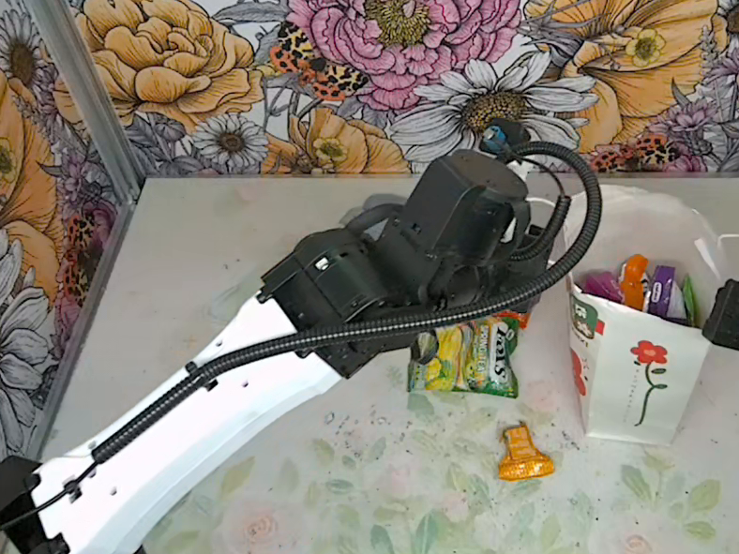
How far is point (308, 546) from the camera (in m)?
0.84
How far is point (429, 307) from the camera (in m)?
0.45
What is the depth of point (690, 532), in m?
0.86
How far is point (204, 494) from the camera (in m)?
0.88
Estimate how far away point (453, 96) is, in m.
1.14
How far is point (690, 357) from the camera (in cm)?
76.4
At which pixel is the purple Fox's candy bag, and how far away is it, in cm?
(659, 287), 85.7 cm
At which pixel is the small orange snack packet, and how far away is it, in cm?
(522, 461), 90.0 cm
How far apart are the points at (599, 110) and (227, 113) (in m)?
0.61
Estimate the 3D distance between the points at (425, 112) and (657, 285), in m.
0.49
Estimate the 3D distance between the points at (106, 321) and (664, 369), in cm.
78.8
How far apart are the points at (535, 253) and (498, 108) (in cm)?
69.0
